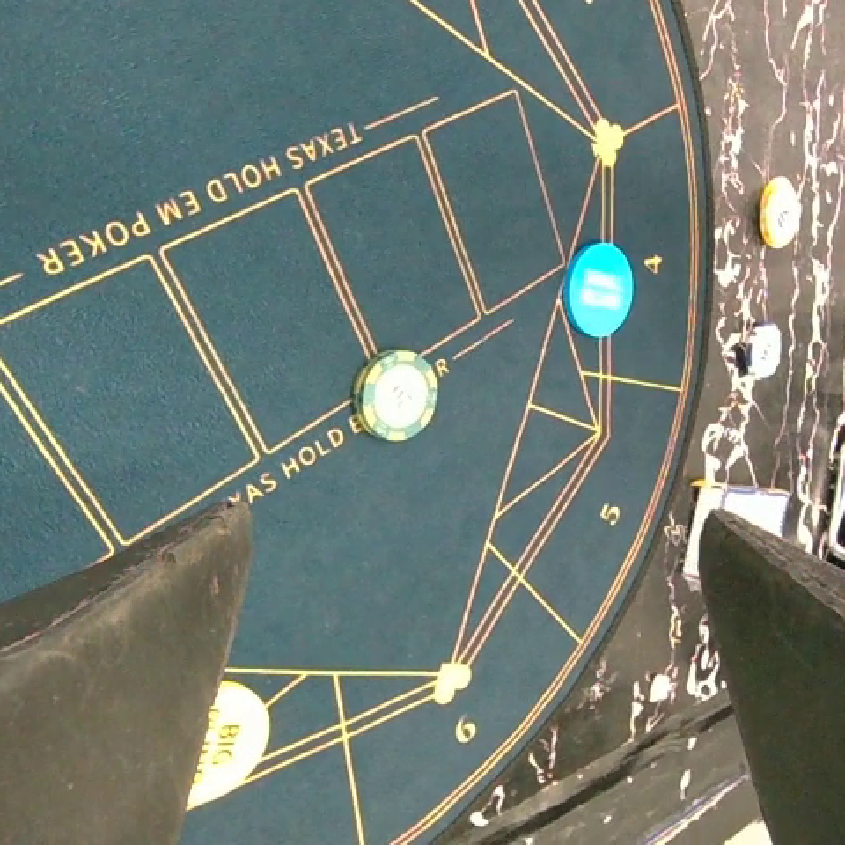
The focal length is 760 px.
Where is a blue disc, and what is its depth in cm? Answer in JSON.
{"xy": [597, 280], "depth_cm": 40.7}
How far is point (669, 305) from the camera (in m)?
0.461
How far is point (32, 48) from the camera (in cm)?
23.4
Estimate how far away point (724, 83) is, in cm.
46.6
